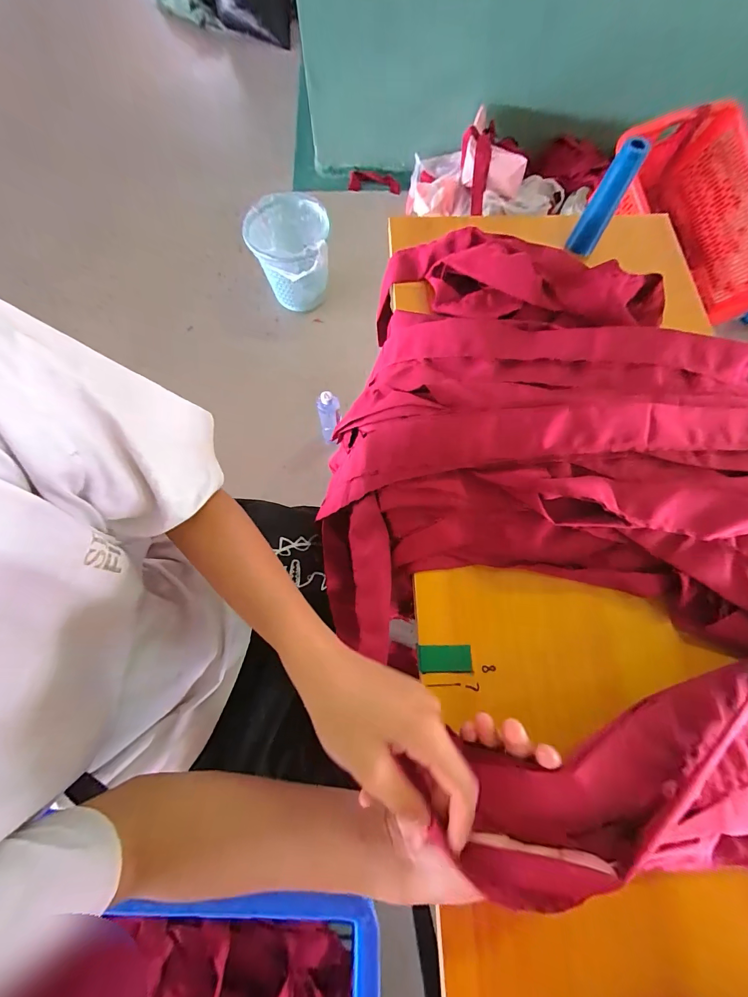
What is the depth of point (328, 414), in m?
1.05
